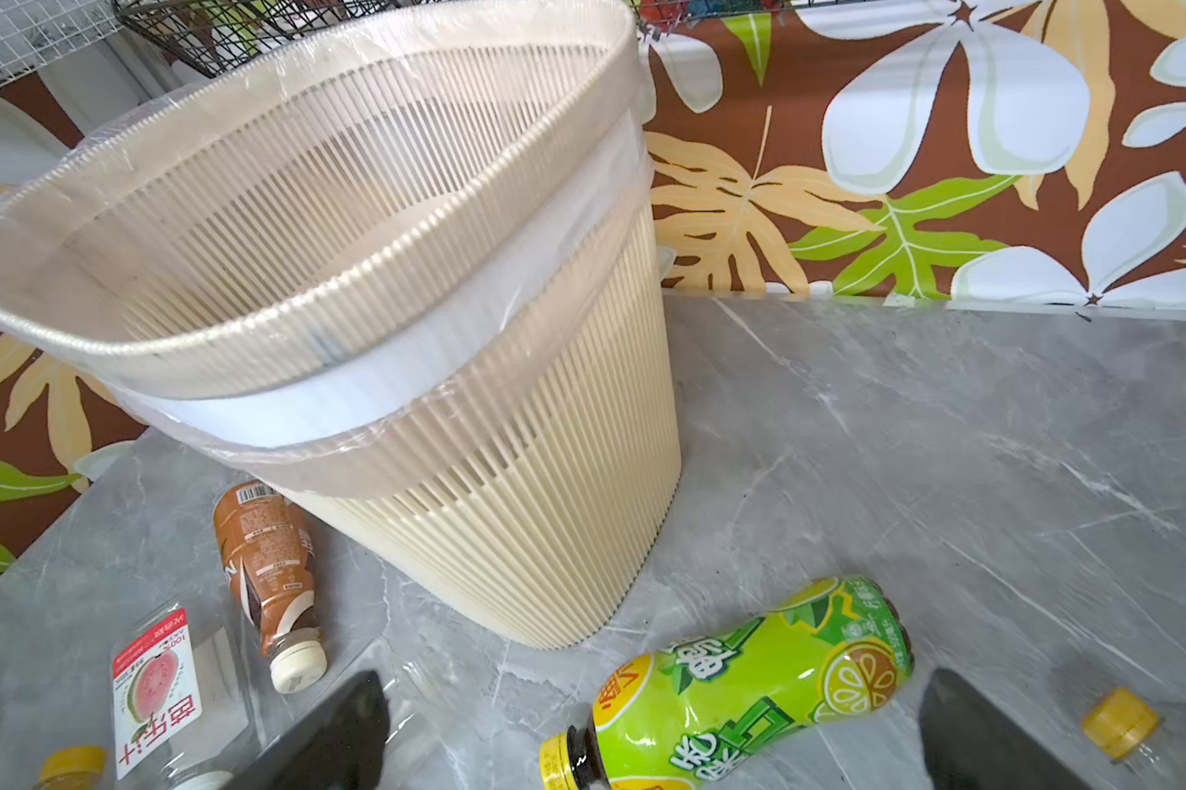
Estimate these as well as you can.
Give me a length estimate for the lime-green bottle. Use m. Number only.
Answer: 0.205
